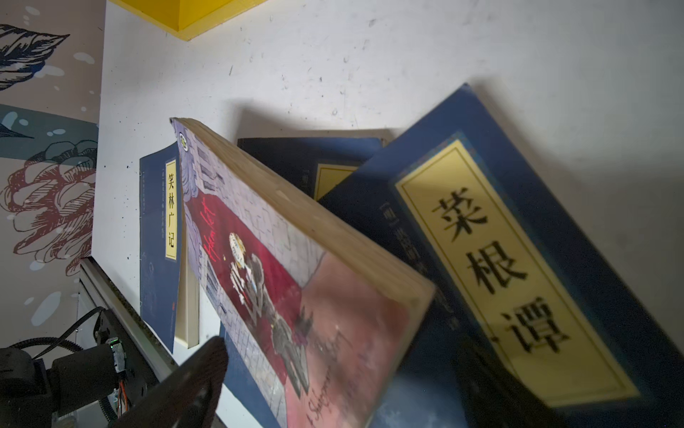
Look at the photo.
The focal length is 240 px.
Since the yellow label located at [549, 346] won't move, the navy book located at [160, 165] must go to the right in the image to meet it.
the navy book is the destination; in depth from the camera, the yellow label goes farther
For the navy book versus the yellow label in the camera frame, the vertical direction is up.
